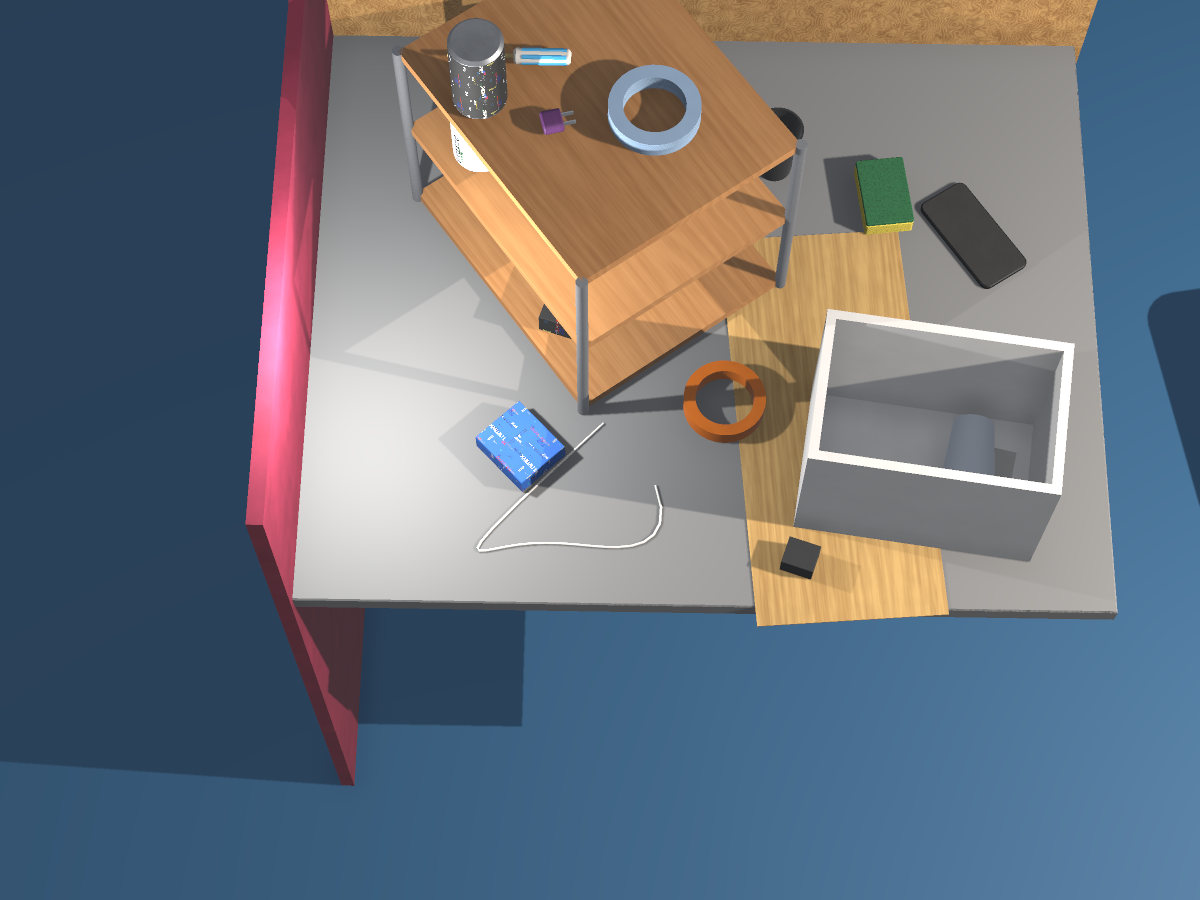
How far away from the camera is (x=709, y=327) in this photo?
3.09 metres

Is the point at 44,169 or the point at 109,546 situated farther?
the point at 44,169

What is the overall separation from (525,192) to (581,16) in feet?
0.83

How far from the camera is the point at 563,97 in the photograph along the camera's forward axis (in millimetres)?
2817

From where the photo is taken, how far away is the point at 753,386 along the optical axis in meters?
3.03

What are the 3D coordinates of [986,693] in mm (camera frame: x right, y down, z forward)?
(618, 389, 3759)

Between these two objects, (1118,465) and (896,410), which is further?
(1118,465)

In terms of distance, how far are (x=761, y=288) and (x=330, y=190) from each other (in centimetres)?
59.8

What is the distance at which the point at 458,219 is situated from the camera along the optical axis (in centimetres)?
313.9

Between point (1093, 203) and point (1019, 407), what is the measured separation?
1.23m

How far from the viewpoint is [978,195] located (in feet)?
10.41

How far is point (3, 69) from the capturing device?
4225mm

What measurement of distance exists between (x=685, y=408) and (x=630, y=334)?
0.429ft

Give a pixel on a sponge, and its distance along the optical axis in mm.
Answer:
(883, 195), 3137 mm

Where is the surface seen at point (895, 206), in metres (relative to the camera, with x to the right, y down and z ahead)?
(0.393, -0.324, 3.130)

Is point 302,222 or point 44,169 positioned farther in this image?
point 44,169

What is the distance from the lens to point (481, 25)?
8.901ft

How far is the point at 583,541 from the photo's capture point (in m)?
2.97
